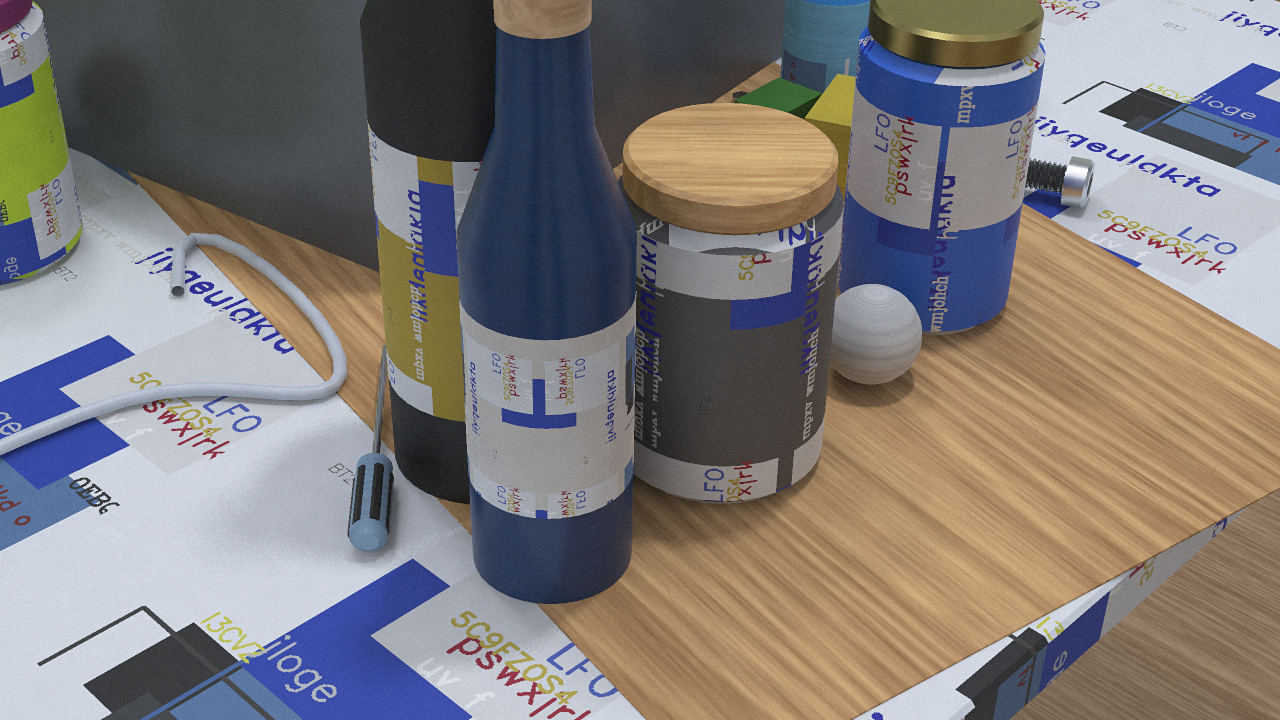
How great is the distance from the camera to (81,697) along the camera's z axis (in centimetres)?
59.7

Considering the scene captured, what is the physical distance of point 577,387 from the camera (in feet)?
1.92

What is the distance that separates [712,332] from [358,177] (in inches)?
9.43

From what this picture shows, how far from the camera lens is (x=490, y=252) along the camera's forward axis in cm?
56.2

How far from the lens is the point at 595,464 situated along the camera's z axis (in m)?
0.61

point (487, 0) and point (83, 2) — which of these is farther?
point (83, 2)

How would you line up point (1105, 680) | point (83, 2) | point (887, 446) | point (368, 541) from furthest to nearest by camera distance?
point (1105, 680) > point (83, 2) > point (887, 446) > point (368, 541)

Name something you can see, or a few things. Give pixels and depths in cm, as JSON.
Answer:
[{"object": "screwdriver", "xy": [373, 485], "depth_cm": 66.8}]

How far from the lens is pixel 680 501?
68.7 centimetres

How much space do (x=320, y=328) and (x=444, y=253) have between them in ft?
0.57

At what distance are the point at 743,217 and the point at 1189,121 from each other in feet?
1.49

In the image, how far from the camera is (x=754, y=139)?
25.41 inches

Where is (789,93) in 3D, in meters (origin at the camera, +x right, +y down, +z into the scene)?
(0.077, -0.137, 0.905)

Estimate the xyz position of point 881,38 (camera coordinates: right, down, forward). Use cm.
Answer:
(10.0, -13.3, 72.5)

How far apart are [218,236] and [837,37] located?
1.104 feet

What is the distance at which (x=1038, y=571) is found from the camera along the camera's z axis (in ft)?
2.15

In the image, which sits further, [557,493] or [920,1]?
[920,1]

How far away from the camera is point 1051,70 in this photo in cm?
102.3
